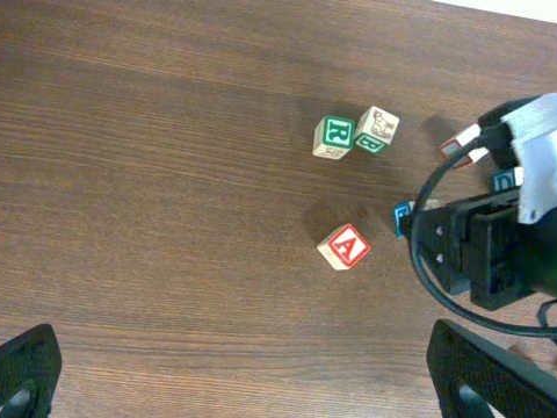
Prompt: Which one is deeper in the image, the spot at column 518, row 120 or the spot at column 63, row 276?
Response: I think the spot at column 63, row 276.

Prompt: is the spot at column 171, row 321 further away than 720 mm from cam
Response: nope

Prompt: Check whether the distance from the camera to the spot at column 508, row 48 is below 640 mm.
Response: yep

